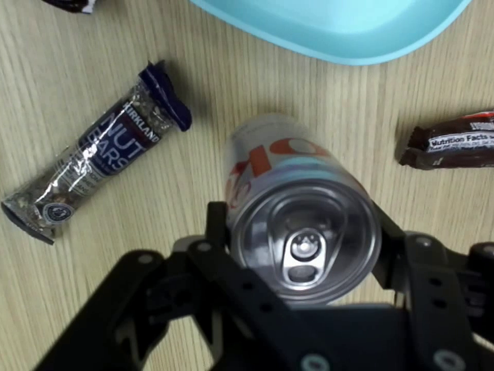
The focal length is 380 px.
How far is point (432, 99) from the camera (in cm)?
23.9
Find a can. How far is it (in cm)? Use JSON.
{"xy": [284, 165], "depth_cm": 14.3}
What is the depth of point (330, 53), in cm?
21.1
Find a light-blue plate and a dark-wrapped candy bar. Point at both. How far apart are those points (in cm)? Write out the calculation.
Light-blue plate: pixel (351, 56), depth ≈ 21.2 cm
Dark-wrapped candy bar: pixel (486, 138), depth ≈ 23.0 cm
Gap across the image ≈ 9.9 cm
Depth gap = 23.0 - 21.2 = 1.8 cm
Distance = √(gap across the image² + depth gap²) = √(9.9² + 1.8²) = 10.1 cm
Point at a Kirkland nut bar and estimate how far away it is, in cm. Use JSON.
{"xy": [94, 154], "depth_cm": 24.1}
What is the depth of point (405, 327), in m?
0.09
